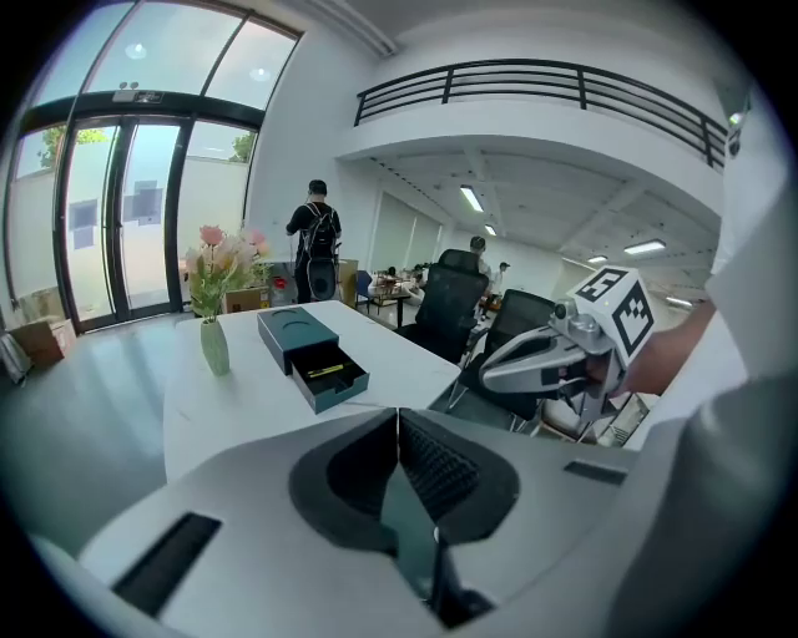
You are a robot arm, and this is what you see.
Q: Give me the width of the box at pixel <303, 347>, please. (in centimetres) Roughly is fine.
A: 16 centimetres
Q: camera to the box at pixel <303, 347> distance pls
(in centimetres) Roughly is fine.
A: 41 centimetres
